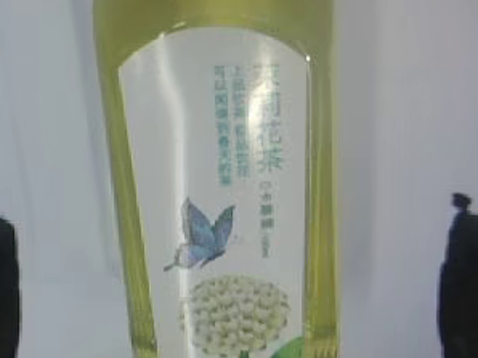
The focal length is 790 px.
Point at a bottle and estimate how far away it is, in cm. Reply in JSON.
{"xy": [212, 2], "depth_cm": 17.9}
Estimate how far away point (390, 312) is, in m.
0.281
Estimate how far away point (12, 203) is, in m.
0.264
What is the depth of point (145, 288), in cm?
20.8
